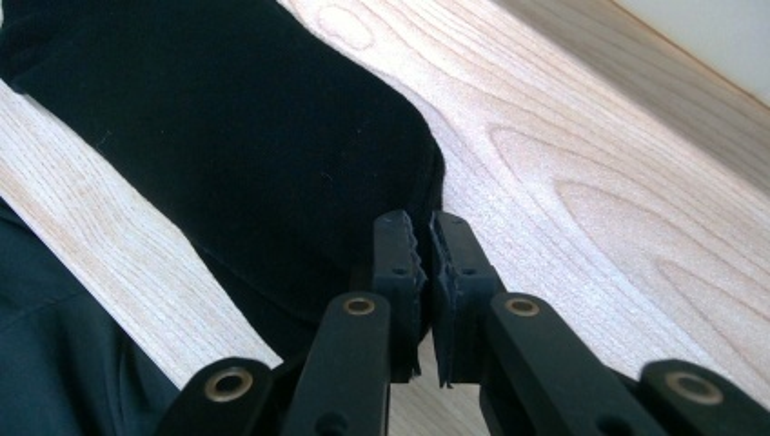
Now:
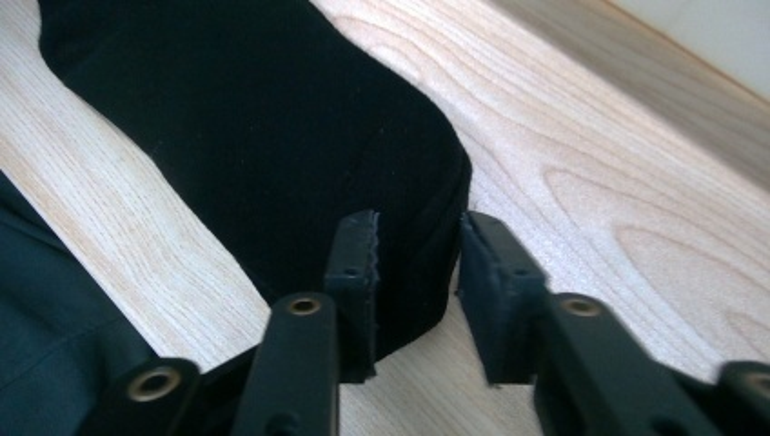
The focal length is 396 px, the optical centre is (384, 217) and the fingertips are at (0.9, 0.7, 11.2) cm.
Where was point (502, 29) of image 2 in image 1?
out of view
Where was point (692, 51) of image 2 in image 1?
[631, 11]
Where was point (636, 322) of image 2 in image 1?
[574, 272]
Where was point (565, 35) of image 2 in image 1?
out of view
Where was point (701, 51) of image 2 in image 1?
[639, 11]
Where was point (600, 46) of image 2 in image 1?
[546, 7]
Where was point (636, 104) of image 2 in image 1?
[579, 64]
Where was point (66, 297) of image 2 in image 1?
[24, 270]
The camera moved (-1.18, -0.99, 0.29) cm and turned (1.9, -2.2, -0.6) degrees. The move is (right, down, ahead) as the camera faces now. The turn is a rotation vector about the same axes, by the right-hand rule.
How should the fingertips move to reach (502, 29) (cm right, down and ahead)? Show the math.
Same point in image 1: out of view, so can't triangulate
Depth by eye ≈ 14.3 cm
Right of the camera = (x - centre x) * depth / focal length = (502 - 384) * 14.3 / 396 = 4.3 cm
Down from the camera = (y - centre y) * depth / focal length = (29 - 217) * 14.3 / 396 = -6.8 cm
Offset = (right, down, depth) - fingertips = (4.3, -6.8, 14.3) - (0.9, 0.7, 11.2) = (3.4, -7.5, 3.1) cm
If I closed now, would that point be between the fingertips? no
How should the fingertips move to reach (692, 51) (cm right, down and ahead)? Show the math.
Same point in image 1: (631, 11)
Lens distortion: small
With the camera's turn undone = (631, 11) rotated by (-1.9, 2.2, 0.6) degrees = (650, 25)
Parallax in x = 650 - 692 = -42 px
Pixels from centre = 650 - 384 = 266 px
Depth = (focal length * move right - pixels from centre * move ahead) / parallax = (396 * (-1.18) - 266 * 0.29) / (-42) = (-467.28 - 77.14) / (-42) = -544.42 / (-42) = 13.0 cm
Right of the camera = (x - centre x) * depth / focal length = (692 - 384) * 13.0 / 396 = 10.1 cm
Down from the camera = (y - centre y) * depth / focal length = (51 - 217) * 13.0 / 396 = -5.4 cm
Offset = (right, down, depth) - fingertips = (10.1, -5.4, 13.0) - (0.9, 0.7, 11.2) = (9.2, -6.1, 1.8) cm
If I closed now, would that point be between the fingertips? no
